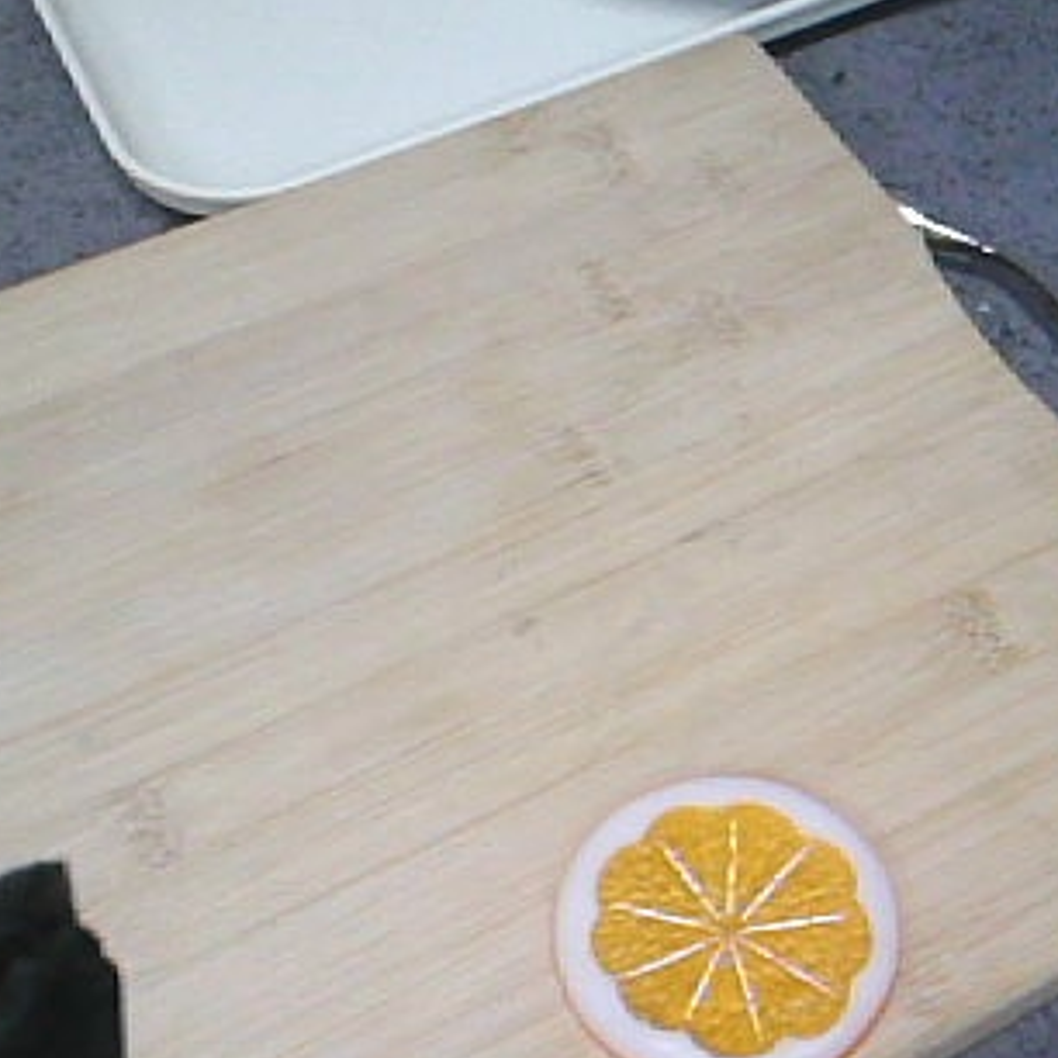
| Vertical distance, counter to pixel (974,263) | 0.000 m. |
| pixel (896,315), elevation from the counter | 0.015 m. |
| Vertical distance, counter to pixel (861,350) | 0.015 m. |
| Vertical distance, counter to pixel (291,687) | 0.015 m. |
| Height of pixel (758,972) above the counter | 0.018 m. |
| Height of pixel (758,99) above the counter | 0.016 m. |
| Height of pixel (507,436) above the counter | 0.015 m. |
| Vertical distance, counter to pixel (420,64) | 0.000 m. |
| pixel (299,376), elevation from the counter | 0.015 m. |
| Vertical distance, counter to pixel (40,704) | 0.015 m. |
